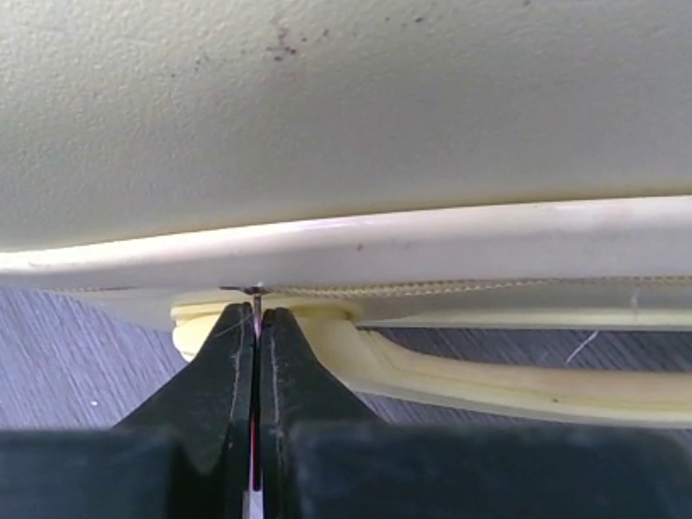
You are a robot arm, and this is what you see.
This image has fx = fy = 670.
Prompt: Based on this photo, what's the distance between the surface at [284, 390] and the surface at [557, 357]? Report lengths in millimetres.
Response: approximately 158 millimetres

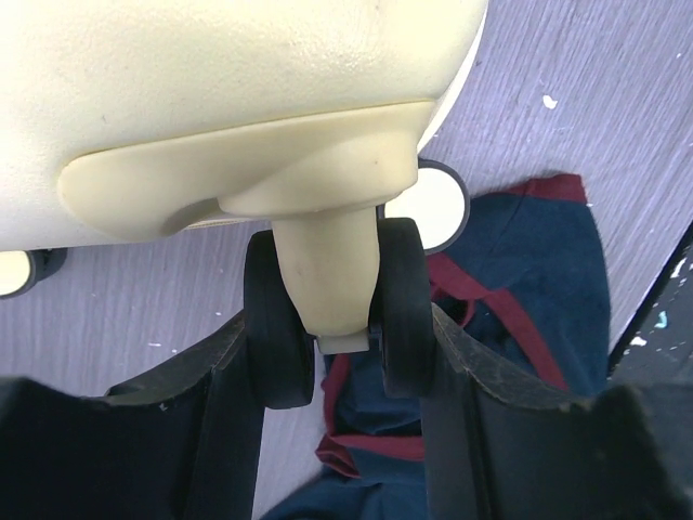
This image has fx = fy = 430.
Prompt: Based on this photo, what's the distance between the surface at [432, 82] and the black twin-wheeled caster @ [326, 308]? Report lengths in millimetres.
Response: approximately 60 millimetres

